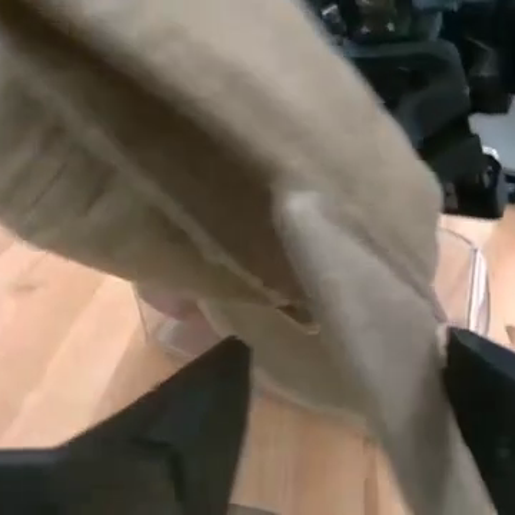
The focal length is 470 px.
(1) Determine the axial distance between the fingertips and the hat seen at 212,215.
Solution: 0.2 in.
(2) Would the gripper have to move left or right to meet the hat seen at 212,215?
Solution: Left.
